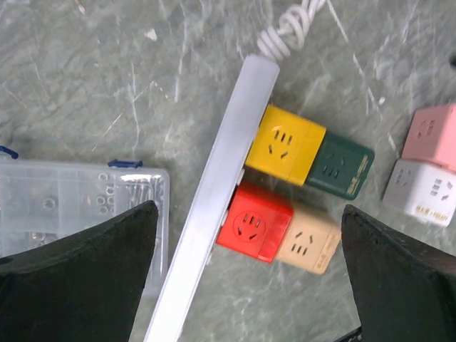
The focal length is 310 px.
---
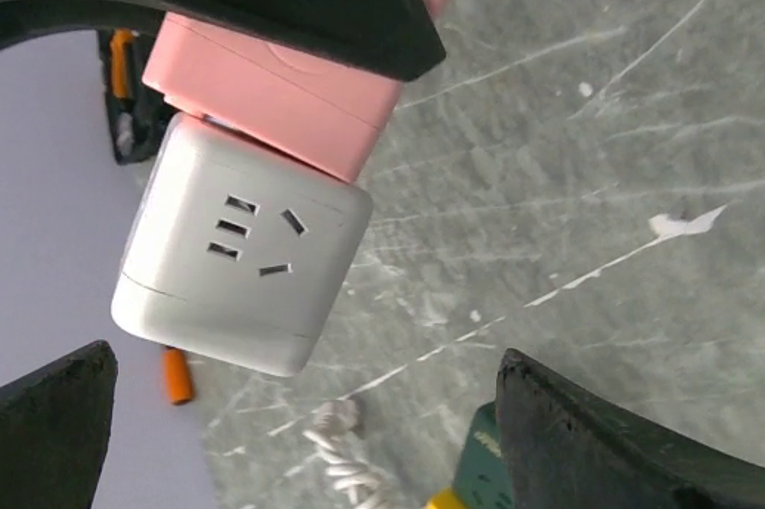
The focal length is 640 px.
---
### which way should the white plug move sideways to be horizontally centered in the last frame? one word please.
right

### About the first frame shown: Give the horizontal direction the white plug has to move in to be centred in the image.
left

